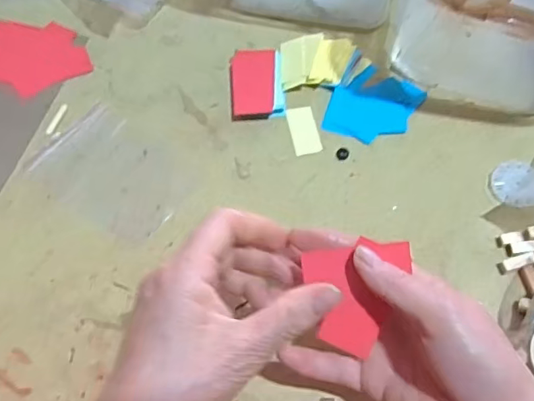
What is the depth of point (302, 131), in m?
0.415
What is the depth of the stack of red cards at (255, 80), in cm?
43.0
